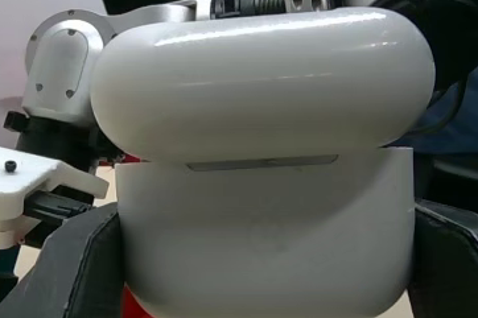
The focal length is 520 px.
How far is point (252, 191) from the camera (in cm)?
8.6
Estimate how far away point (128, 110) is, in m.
0.079
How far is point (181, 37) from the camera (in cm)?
7.9
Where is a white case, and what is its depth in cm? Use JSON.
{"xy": [263, 177], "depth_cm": 8.6}
